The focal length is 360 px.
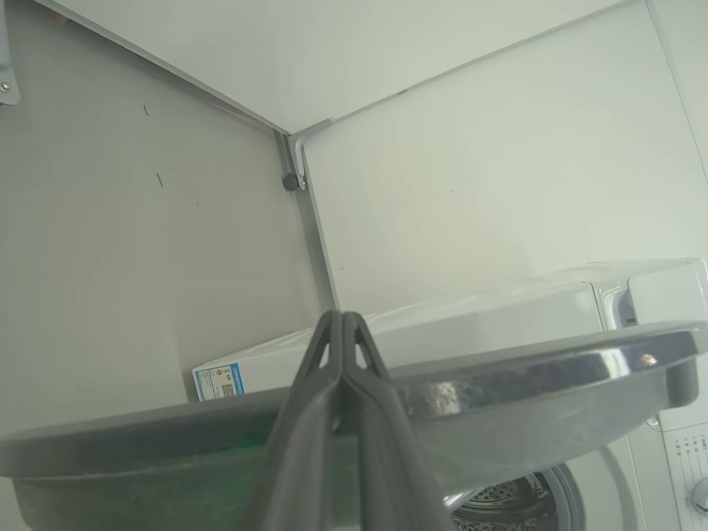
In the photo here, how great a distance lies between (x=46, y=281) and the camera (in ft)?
1.603

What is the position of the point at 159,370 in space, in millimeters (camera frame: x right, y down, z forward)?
(-343, 187, 623)

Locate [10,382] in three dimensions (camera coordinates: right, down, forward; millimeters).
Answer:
(-425, 146, 415)

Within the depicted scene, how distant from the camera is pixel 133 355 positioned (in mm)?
584

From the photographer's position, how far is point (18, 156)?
49.4cm

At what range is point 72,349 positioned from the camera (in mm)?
496

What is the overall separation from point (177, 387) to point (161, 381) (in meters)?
0.035

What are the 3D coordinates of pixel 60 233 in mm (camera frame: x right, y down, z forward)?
(-452, -49, 524)

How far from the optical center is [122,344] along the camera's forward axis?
569mm

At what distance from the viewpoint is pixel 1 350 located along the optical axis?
1.362ft

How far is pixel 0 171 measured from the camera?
466 mm

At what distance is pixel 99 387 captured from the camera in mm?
518

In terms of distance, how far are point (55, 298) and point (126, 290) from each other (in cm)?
11.9

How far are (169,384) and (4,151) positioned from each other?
0.448 meters

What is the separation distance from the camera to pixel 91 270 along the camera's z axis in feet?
1.828
